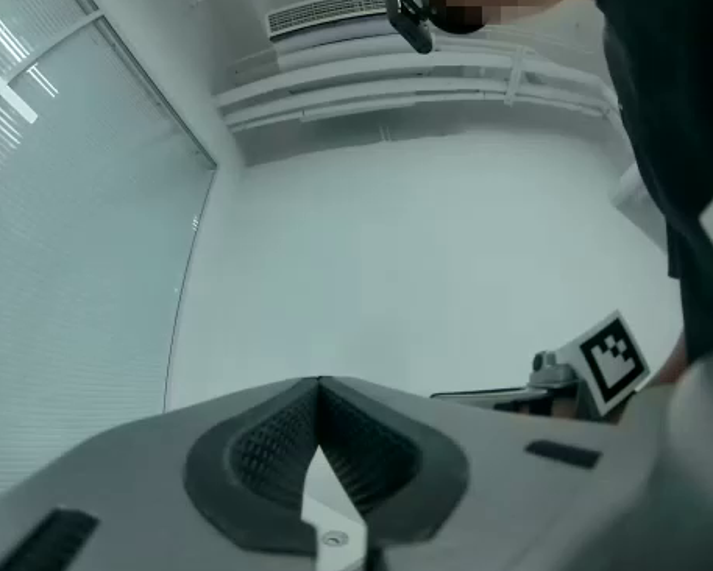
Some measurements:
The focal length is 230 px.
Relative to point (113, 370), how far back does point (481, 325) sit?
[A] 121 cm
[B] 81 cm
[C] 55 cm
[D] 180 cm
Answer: C
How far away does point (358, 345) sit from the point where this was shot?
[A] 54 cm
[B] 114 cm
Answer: B
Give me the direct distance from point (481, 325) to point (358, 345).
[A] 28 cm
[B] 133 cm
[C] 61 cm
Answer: C
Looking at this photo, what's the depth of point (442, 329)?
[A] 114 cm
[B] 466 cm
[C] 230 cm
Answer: A
